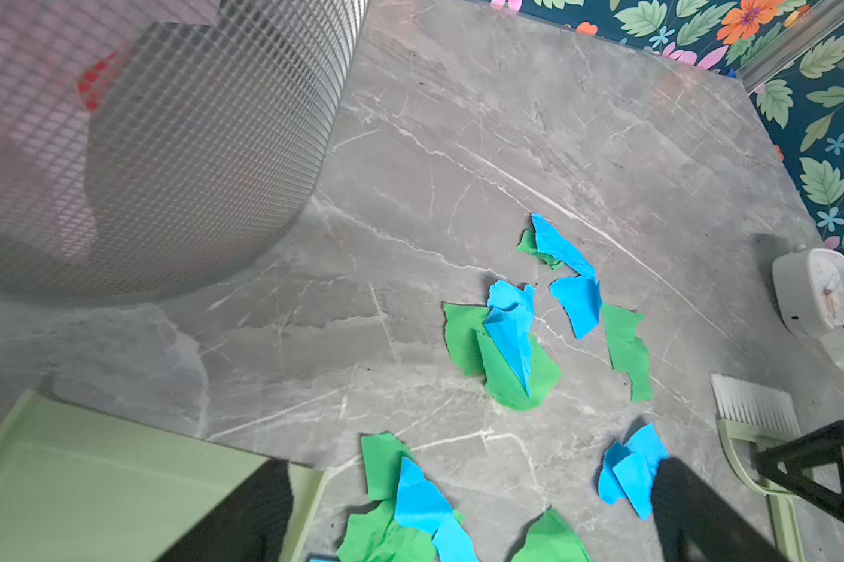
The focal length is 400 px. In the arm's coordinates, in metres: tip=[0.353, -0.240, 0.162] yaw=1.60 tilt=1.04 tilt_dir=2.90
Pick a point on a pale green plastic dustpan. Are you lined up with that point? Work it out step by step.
Pale green plastic dustpan: at (81, 511)
Going straight down, the gripper lands at: (353, 492)
Error right in the picture ≈ -0.111 m
Error up in the picture ≈ -0.006 m
Picture right, in the arm's axes = (cos(yaw), sin(yaw)) = (cos(1.60), sin(1.60)) = (-0.029, 1.000)
Picture up, in the arm's axes = (-sin(yaw), cos(yaw)) = (-1.000, -0.029)
Move = error right × picture right + error up × picture up = -0.111 × (-0.029, 1.000) + (-0.006) × (-1.000, -0.029) = (0.009, -0.111) m
New position = tip + move = (0.353, -0.240) + (0.009, -0.111) = (0.362, -0.351) m
Length of the move = √(0.009² + (-0.111)²) = 0.111 m
Lined up (within 0.02 m)? 0.111 ≥ 0.02, so no
